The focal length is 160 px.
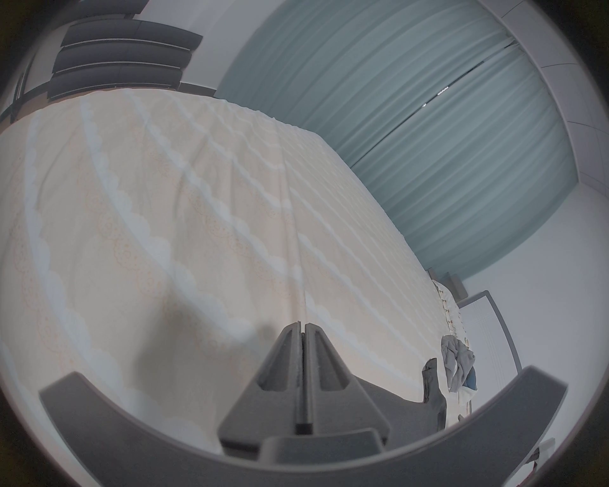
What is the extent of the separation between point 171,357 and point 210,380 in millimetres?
27

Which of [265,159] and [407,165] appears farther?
[407,165]

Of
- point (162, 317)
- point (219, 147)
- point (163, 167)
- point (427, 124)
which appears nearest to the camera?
point (162, 317)

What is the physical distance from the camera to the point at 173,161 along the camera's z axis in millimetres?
137

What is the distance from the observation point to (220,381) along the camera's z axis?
0.078m

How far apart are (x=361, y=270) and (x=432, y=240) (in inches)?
58.37

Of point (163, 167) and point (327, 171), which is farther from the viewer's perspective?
point (327, 171)

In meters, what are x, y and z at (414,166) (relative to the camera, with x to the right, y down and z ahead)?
(0.877, -0.609, 1.077)

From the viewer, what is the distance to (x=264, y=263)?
0.155 m

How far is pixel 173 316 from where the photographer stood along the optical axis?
81mm

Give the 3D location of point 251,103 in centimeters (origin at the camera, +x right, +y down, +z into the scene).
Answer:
(-54.6, -147.6, 135.3)

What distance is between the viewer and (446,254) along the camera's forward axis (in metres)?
1.310

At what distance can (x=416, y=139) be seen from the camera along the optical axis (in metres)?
0.979

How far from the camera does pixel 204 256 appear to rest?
0.118m

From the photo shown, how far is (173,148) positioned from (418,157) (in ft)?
4.891

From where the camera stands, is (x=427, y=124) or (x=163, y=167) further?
(x=427, y=124)

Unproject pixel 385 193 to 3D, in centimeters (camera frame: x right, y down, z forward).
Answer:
(68.2, -41.7, 124.7)

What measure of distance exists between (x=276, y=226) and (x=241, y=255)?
6.4cm

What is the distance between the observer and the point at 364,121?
106.6cm

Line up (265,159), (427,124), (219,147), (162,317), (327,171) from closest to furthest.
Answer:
1. (162,317)
2. (219,147)
3. (265,159)
4. (327,171)
5. (427,124)

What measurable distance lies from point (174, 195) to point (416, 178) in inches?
59.10

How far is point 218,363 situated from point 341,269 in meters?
0.199

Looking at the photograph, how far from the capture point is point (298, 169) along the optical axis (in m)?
0.348
